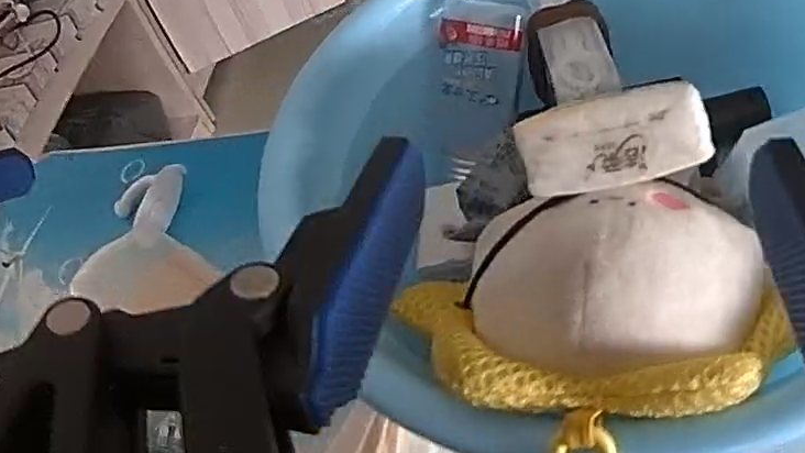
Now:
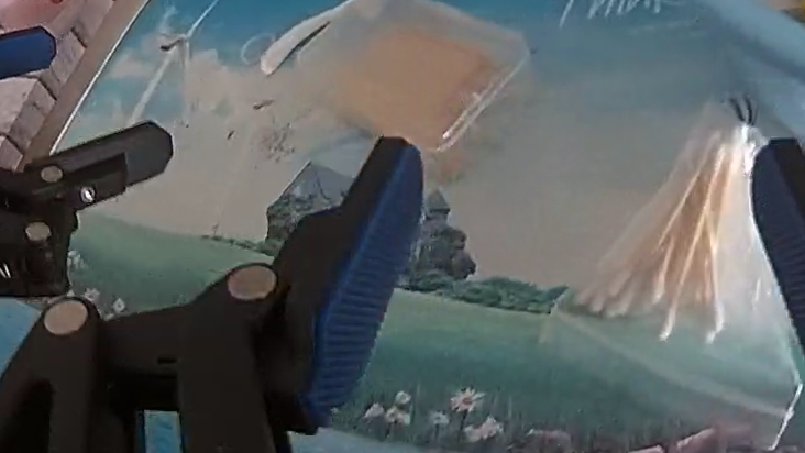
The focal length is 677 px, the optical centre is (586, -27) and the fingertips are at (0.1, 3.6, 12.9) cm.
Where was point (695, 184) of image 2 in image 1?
[371, 428]
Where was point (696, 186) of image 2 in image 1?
[372, 430]
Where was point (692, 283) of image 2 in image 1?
out of view
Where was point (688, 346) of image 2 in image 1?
out of view
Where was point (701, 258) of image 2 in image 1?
out of view
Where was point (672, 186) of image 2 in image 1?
[347, 435]
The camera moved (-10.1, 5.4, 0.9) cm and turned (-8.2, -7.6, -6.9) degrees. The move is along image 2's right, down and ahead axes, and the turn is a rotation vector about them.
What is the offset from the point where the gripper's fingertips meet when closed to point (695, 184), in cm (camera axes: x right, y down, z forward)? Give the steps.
Same point in image 1: (371, 428)
Lens distortion: too large to triangulate
Estimated depth ≈ 20.9 cm
Right of the camera ≈ 3.5 cm
Down from the camera ≈ 6.8 cm
From the fingertips = (right, down, depth) − fingertips = (3.5, 6.8, 20.9) − (0.1, 3.6, 12.9) = (3.4, 3.2, 8.0) cm
Would the fingertips close on that exact spot? no
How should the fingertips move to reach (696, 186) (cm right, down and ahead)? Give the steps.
Same point in image 1: (372, 430)
Lens distortion: too large to triangulate
Estimated depth ≈ 20.8 cm
Right of the camera ≈ 3.5 cm
Down from the camera ≈ 6.9 cm
From the fingertips = (right, down, depth) − fingertips = (3.5, 6.9, 20.8) − (0.1, 3.6, 12.9) = (3.4, 3.3, 7.9) cm
Would the fingertips close on that exact spot? no
